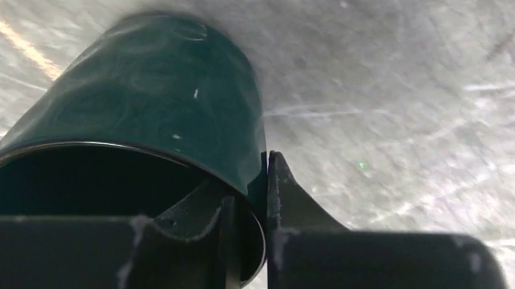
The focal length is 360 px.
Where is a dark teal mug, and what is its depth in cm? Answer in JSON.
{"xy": [153, 115], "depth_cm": 9.8}
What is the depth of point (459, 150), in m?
0.193
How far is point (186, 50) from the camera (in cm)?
13.1
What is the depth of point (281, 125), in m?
0.191
